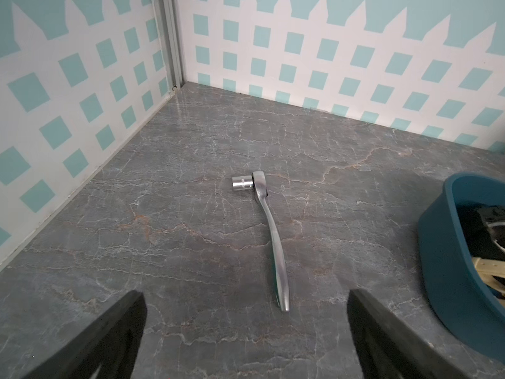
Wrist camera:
**Given the gripper's current pointing direction, how far ahead of the fingertips is the dark teal storage box at (454,271)?**
6.6 cm.

**Which way is the dark teal storage box at (454,271) from the fingertips, left or right, and how far?**
17.8 cm to the right.

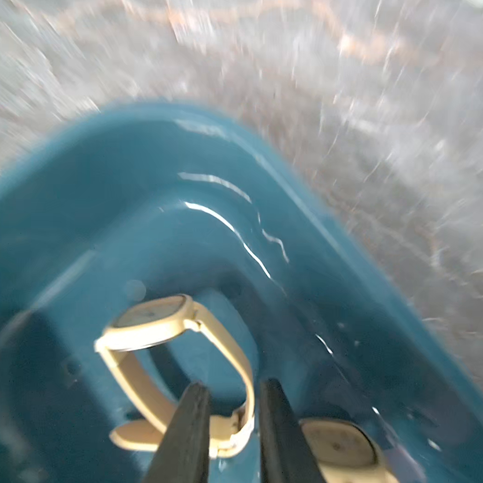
**Given the gripper's current pointing direction, how far ahead of the fingertips is the beige square-faced watch at (159,321)?**
2.8 cm.

**Which way is the beige square-faced watch at (159,321) from the fingertips, left or right, and how far?**
2.8 cm to the left.

